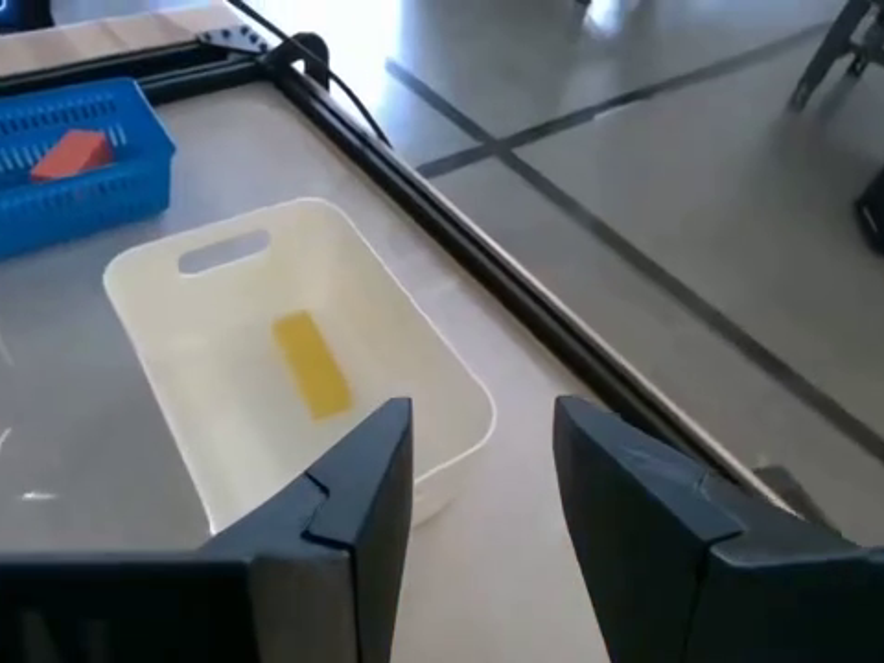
(1) Sideways adjustment for the white bin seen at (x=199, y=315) in inches? Tell me briefly.
Solution: Roughly 6.2 in left for the white bin.
(2) Along the approach direction, how far is the white bin past the fingertips in inches? Tell me briefly.
Solution: 9.9 in or so.
